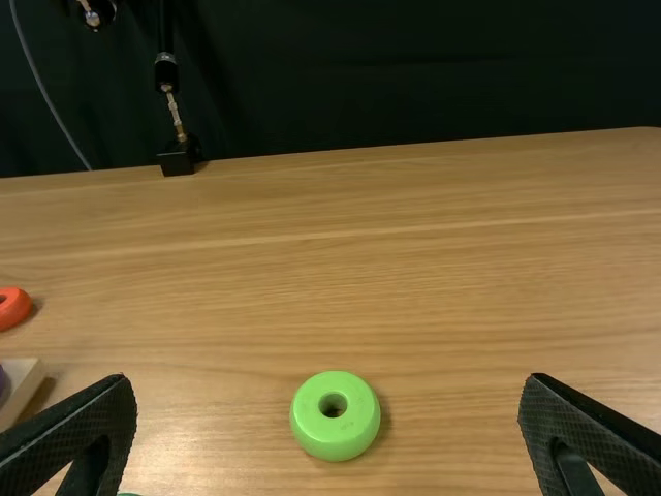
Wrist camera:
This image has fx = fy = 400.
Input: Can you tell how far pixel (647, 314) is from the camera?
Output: Depth: 11.6 in.
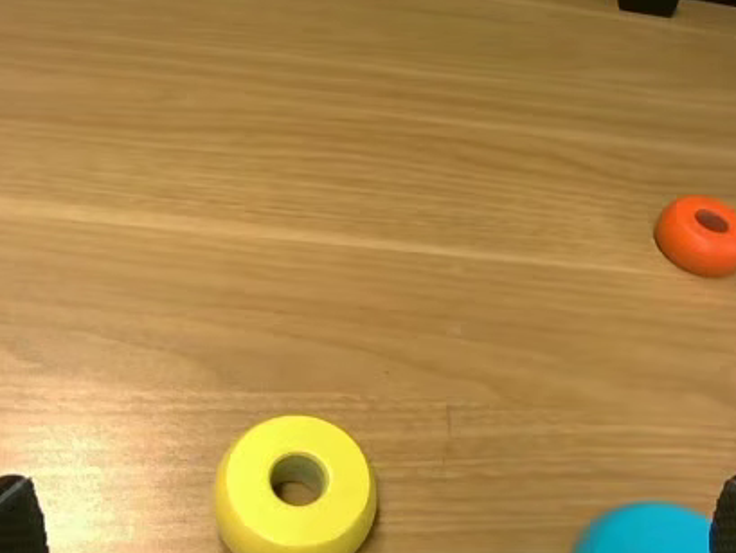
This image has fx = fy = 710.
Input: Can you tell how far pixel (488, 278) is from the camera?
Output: Depth: 12.2 in.
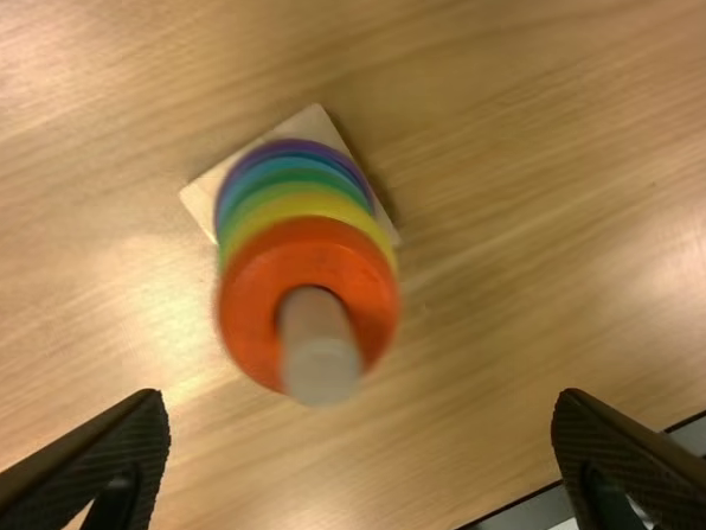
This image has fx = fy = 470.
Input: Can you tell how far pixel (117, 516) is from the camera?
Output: Depth: 2.6 in.
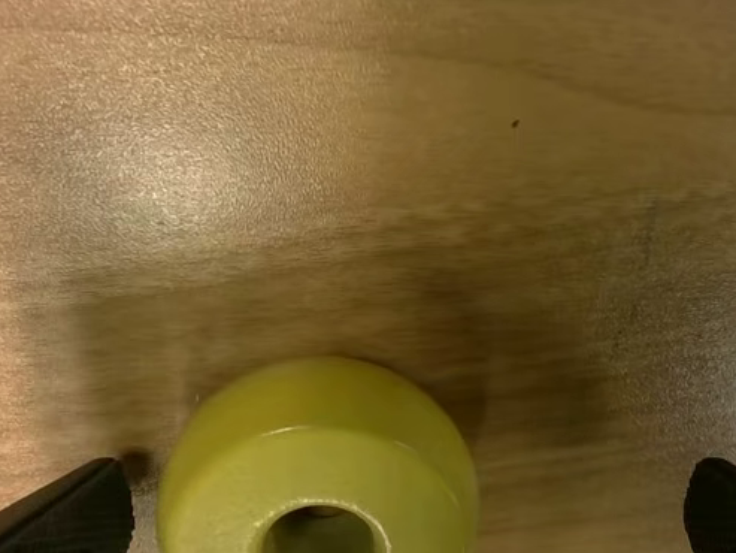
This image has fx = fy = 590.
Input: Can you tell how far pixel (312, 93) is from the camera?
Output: Depth: 3.2 in.
